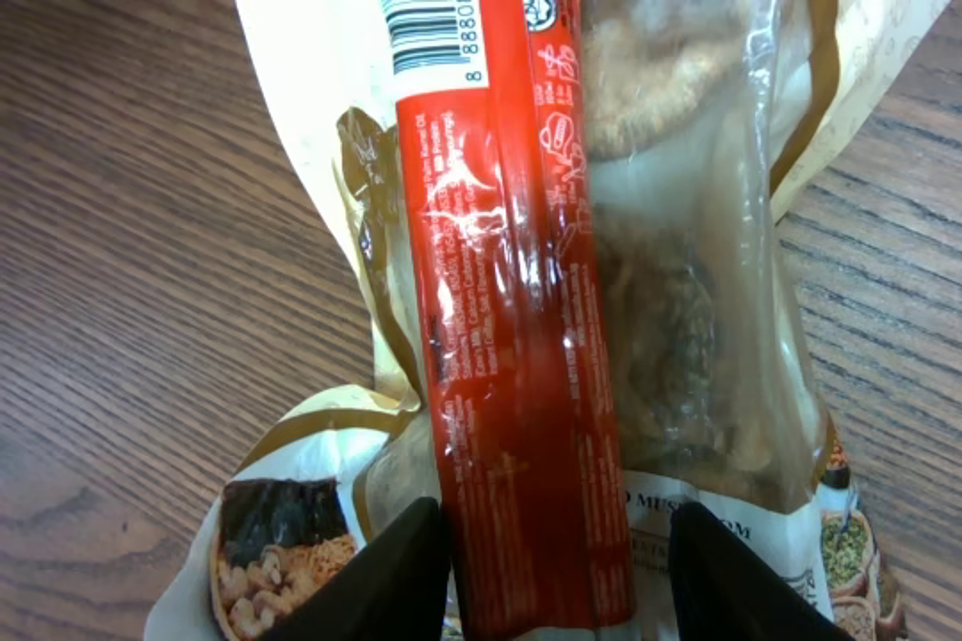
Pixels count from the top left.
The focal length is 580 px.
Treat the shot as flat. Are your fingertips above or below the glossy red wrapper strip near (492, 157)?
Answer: below
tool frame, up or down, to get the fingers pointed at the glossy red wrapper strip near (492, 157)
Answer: up
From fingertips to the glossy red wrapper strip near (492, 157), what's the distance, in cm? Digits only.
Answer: 6.0
